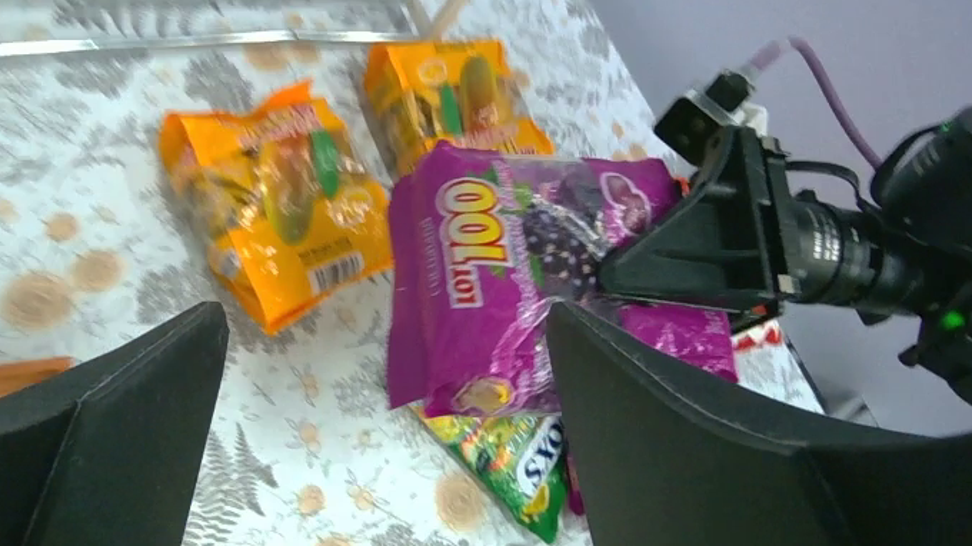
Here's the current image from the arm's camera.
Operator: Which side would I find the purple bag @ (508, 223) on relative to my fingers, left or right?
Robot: Right
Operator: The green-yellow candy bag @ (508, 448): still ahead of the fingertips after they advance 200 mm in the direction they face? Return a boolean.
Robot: False
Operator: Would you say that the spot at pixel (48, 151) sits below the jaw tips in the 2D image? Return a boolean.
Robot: False
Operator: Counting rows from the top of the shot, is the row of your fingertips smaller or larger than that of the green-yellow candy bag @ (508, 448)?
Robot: Smaller
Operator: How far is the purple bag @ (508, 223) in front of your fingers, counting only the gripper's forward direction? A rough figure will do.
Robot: ~115 mm
